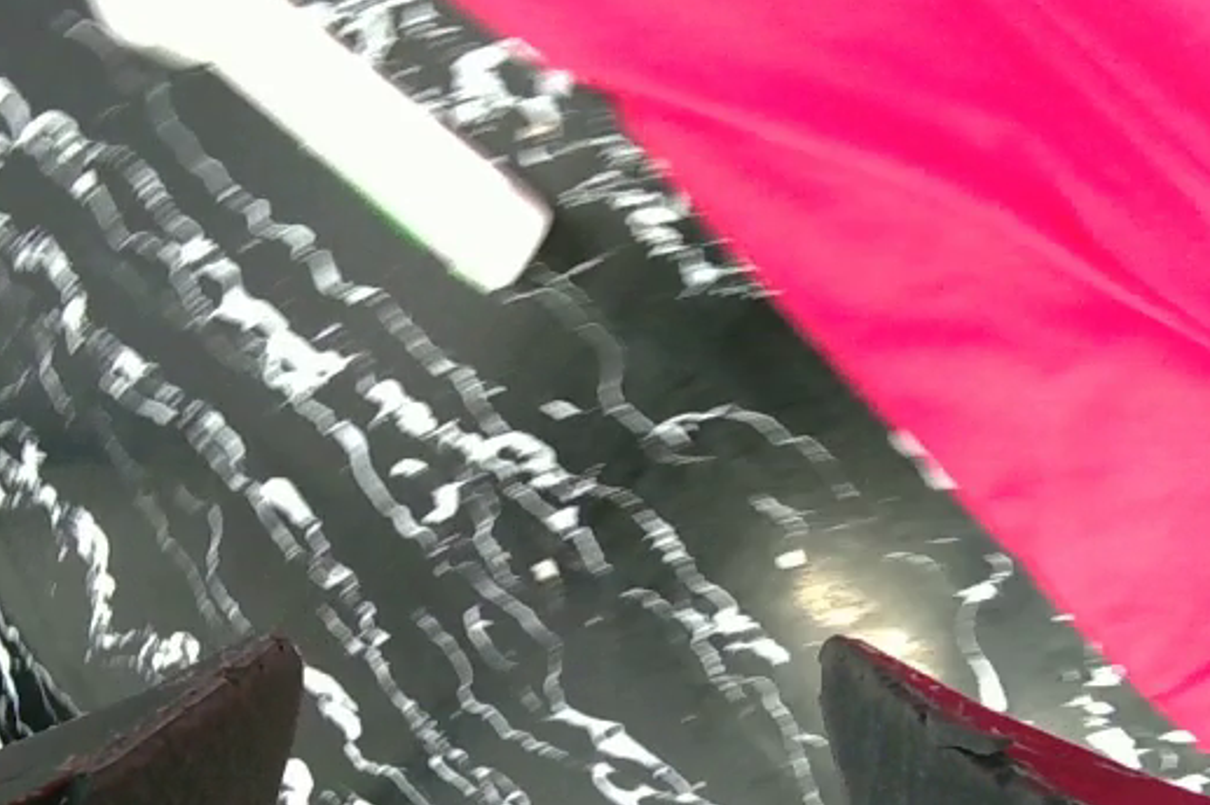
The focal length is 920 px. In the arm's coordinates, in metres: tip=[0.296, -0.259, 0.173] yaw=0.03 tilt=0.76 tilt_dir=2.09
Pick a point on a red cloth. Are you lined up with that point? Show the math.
Red cloth: at (1028, 188)
Spot straight below the gripper: (773, 506)
Gap right in the picture ≈ 0.066 m
Gap up in the picture ≈ 0.095 m
Picture right, in the arm's axes = (cos(yaw), sin(yaw)) = (cos(0.03), sin(0.03)) = (1.000, 0.030)
Picture up, in the arm's axes = (-sin(yaw), cos(yaw)) = (-0.030, 1.000)
Move = gap right × picture right + gap up × picture up = 0.066 × (1.000, 0.030) + 0.095 × (-0.030, 1.000) = (0.063, 0.097) m
Goal = tip + move = (0.296, -0.259) + (0.063, 0.097) = (0.359, -0.162) m
Distance to move = √(0.063² + 0.097²) = 0.116 m
Lined up (within 0.02 m)? 0.116 ≥ 0.02, so no
